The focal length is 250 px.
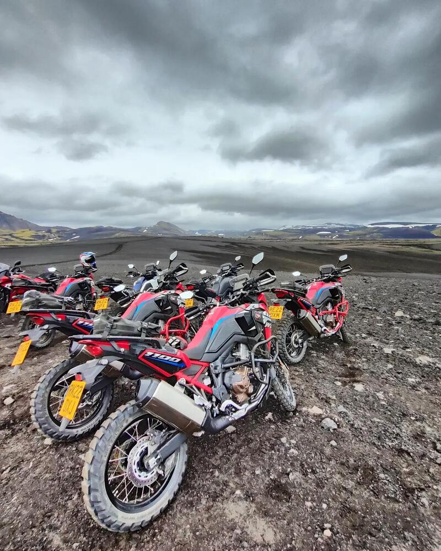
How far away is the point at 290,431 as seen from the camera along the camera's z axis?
3.14m

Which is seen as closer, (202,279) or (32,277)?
(202,279)

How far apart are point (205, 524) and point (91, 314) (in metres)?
3.57

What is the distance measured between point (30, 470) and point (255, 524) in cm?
232

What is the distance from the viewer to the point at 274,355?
3.51 metres

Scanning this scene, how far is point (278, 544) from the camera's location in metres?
2.02

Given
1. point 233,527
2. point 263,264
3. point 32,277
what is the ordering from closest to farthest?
point 233,527 → point 32,277 → point 263,264

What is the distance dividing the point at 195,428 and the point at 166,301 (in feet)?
12.2

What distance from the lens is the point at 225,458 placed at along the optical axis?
2.80 meters

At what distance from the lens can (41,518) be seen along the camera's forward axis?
7.18ft

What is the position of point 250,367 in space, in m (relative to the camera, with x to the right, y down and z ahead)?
(0.39, 1.18, 3.27)

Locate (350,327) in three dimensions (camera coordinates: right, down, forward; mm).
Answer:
(3361, 1334, 6555)

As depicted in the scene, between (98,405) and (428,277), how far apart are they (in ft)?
60.3

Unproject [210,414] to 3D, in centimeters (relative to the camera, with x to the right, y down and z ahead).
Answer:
(-10, 141, 258)

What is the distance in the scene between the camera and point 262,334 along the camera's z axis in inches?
144

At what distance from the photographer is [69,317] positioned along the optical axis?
4.03 m

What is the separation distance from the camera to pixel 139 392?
215 cm

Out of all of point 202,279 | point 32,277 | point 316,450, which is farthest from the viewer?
point 32,277

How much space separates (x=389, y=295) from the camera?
912 centimetres

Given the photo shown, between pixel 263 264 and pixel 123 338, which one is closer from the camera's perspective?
pixel 123 338

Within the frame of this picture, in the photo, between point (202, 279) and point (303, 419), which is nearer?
point (303, 419)

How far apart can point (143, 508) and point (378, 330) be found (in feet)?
19.9

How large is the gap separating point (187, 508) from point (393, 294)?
9.73 m
